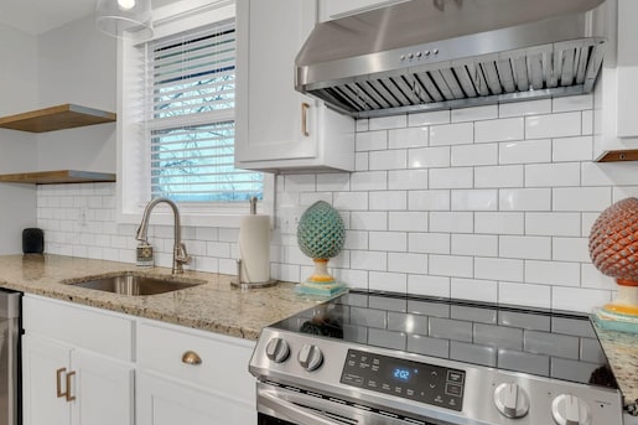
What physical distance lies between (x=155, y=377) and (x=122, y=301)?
0.30 metres

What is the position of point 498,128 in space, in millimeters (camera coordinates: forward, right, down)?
(1512, 621, -293)

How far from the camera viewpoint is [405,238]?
65.6 inches

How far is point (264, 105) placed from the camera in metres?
1.62

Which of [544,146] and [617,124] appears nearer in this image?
[617,124]

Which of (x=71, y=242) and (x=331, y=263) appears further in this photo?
(x=71, y=242)

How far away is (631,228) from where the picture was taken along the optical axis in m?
1.20

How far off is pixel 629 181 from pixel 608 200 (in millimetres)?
76

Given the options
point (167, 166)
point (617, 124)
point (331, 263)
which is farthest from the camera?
point (167, 166)

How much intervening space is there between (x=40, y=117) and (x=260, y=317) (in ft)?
6.81

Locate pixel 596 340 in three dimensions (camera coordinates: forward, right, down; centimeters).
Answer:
(116, 72, 33)

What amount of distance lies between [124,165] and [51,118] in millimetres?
555

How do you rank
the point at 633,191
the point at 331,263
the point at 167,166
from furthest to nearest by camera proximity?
the point at 167,166 → the point at 331,263 → the point at 633,191

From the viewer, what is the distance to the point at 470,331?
47.6 inches

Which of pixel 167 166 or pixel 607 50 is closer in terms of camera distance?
pixel 607 50

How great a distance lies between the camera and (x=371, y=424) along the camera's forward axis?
0.99 metres

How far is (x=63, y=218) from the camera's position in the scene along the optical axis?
2857mm

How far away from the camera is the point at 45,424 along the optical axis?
1.79 m

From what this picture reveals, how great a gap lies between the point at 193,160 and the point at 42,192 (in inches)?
56.6

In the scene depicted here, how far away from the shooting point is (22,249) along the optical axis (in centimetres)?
292

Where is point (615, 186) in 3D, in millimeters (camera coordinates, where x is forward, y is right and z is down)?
(1360, 909, -81)

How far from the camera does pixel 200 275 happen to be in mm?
2114

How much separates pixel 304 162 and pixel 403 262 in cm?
54
